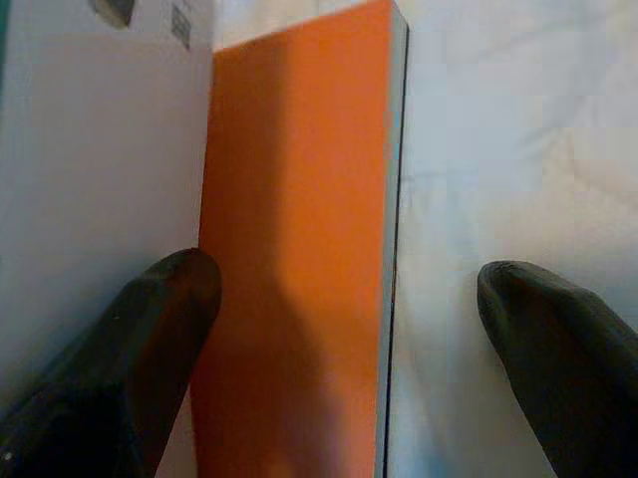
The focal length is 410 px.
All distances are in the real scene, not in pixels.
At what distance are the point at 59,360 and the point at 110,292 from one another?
2.2cm

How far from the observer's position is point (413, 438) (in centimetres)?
10.1

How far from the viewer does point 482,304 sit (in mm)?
98

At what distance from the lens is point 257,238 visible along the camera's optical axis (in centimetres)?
12.3

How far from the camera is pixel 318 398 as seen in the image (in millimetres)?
103

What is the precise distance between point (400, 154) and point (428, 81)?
0.080 feet

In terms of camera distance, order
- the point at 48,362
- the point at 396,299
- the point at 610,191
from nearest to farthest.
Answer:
the point at 48,362 < the point at 610,191 < the point at 396,299

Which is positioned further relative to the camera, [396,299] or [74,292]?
[396,299]

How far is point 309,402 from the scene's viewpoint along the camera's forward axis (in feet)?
0.34

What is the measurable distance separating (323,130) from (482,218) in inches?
2.07

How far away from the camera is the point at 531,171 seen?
10.4 cm

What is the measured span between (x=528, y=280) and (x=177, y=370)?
2.67 inches

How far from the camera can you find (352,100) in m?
0.12

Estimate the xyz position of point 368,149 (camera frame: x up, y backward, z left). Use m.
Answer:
(0.025, -0.115, -0.014)

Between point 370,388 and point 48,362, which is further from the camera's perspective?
point 370,388

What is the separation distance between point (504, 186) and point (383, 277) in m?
0.04

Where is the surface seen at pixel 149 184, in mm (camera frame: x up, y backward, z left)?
(11, -89, 37)

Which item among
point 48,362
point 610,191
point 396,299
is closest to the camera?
point 48,362

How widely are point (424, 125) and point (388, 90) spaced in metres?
0.02

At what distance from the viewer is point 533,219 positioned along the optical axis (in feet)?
0.33

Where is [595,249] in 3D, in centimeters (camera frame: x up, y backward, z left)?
(-0.3, -9.2, -6.3)

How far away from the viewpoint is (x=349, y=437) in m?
0.10

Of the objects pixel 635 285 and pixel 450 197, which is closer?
pixel 635 285
